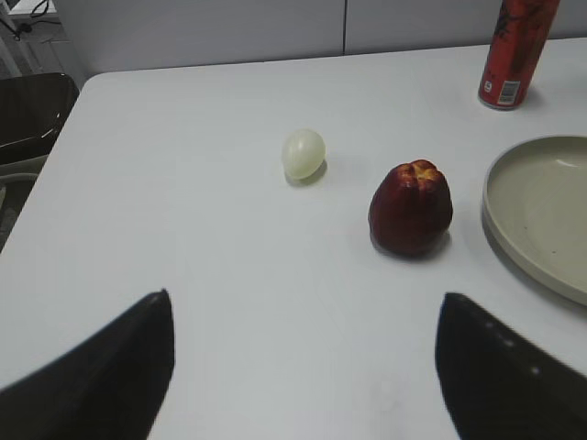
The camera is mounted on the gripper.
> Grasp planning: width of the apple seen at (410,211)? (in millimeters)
Something like 70 mm.
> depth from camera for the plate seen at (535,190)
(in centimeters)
It's 47.2 cm away.
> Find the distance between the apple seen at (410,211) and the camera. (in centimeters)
It's roughly 38.8 cm from the lens.
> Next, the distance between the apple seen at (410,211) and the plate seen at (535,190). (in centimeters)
It's about 17.4 cm.
